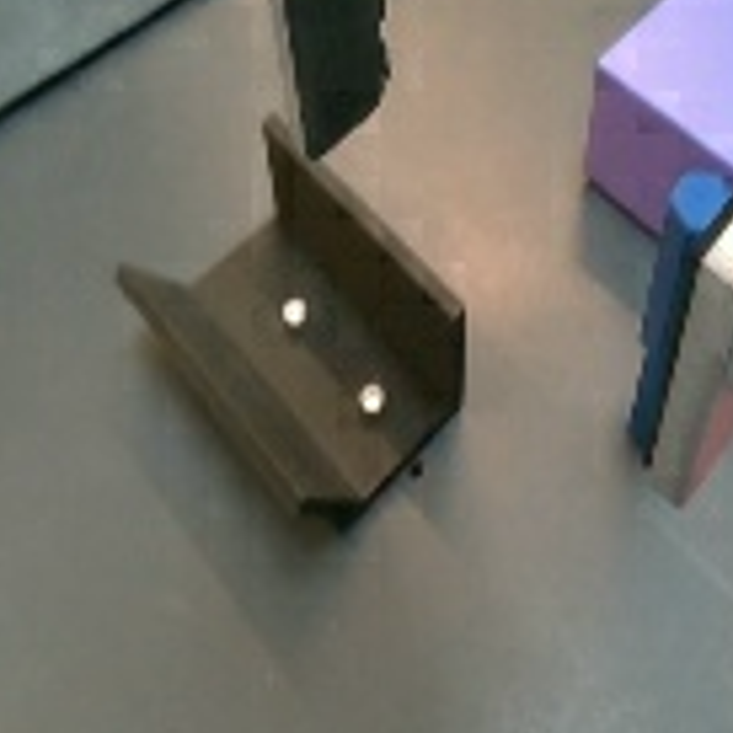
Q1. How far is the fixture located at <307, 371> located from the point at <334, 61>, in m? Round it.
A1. 0.20 metres.

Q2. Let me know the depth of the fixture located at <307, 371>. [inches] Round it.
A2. 14 inches.

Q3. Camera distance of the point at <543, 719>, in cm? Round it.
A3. 29 centimetres.

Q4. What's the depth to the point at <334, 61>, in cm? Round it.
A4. 17 centimetres.

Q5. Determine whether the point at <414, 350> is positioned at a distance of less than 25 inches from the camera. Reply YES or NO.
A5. YES.

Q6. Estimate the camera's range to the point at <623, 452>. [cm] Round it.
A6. 34 centimetres.

